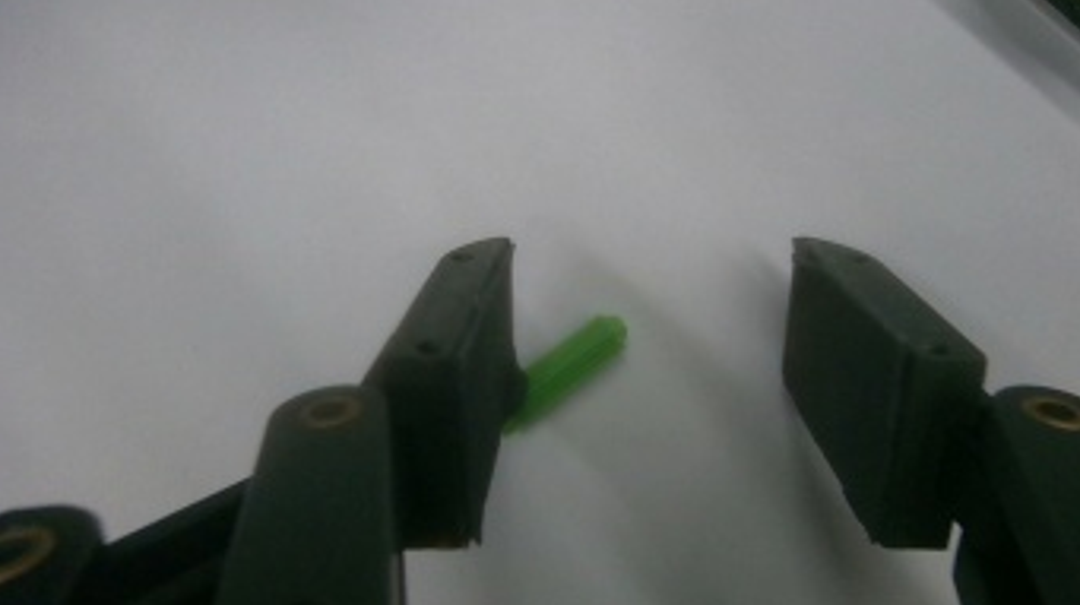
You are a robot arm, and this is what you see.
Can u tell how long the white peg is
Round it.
There isn't a white peg in this view.
